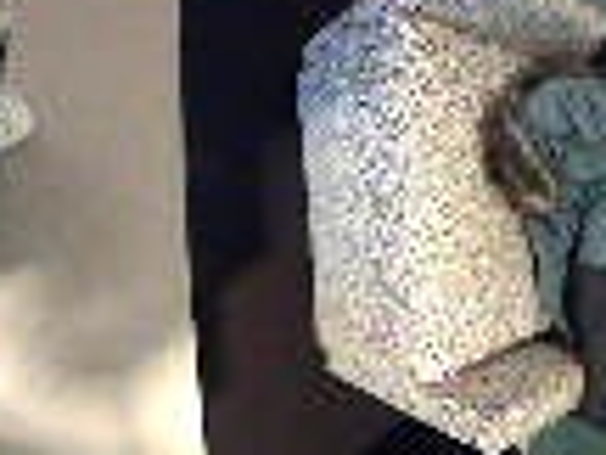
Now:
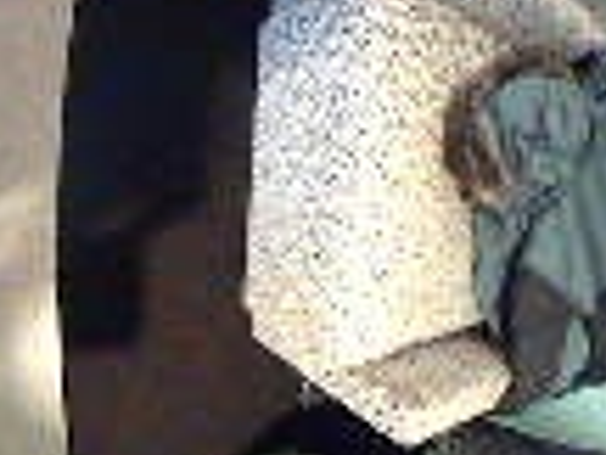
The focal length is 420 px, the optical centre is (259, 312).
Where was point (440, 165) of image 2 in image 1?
[484, 181]
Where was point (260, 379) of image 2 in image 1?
[343, 412]
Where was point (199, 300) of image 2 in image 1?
[275, 346]
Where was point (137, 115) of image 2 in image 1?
[196, 179]
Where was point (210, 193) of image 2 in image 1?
[273, 245]
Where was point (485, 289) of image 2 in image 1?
[548, 292]
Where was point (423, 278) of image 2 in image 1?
[486, 291]
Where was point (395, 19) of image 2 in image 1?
[417, 52]
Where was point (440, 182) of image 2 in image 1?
[487, 197]
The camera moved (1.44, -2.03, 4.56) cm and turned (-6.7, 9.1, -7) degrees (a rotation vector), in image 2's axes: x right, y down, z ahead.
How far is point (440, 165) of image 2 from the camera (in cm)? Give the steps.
Same point in image 1: (484, 181)
Lens distortion: too large to triangulate
Depth by eye ≈ 67.0 cm
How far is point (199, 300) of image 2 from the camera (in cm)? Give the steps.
Same point in image 1: (275, 346)
Lens distortion: small
Corrected for the turn = (275, 346) rotated by (6.7, -9.1, 7) degrees = (207, 294)
Shift in x = 207 - 199 = 8 px, too small to triangulate
Depth by eye ≈ 101.5 cm
